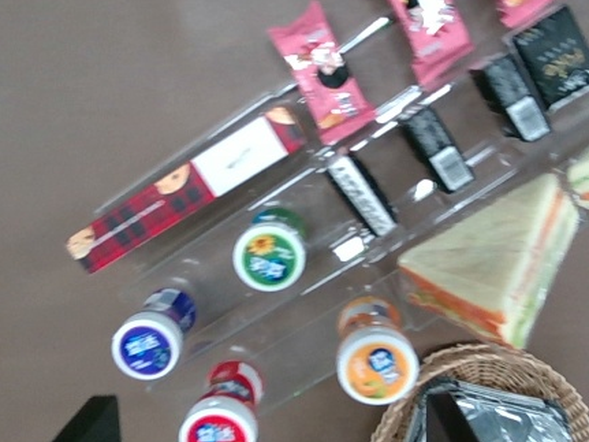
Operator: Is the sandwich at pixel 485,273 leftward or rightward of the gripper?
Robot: Right.
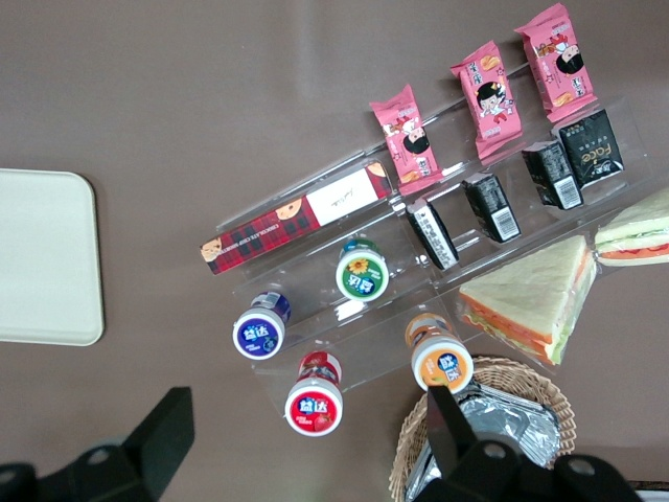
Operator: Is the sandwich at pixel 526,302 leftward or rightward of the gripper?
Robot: Right.
